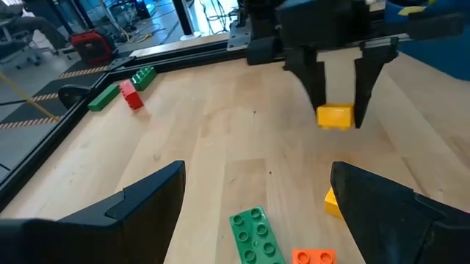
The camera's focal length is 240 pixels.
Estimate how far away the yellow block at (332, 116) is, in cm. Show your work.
Physical span ≈ 3.3 cm
Opposite edges: (317, 116), (352, 116)
Span in pixels = 352 - 317 = 35 px
Depth = focal length · physical span / span in pixels = 240 · 3.3 / 35 = 22.6 cm
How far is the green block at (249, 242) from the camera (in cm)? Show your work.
Physical span ≈ 3.1 cm
Opposite edges: (237, 247), (273, 234)
Span in pixels = √((273 - 237)² + (247 - 234)²) = 38 px
Depth = focal length · physical span / span in pixels = 240 · 3.1 / 38 = 19.6 cm
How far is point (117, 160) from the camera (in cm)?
33.4
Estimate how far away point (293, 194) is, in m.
0.237
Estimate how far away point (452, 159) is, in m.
0.228
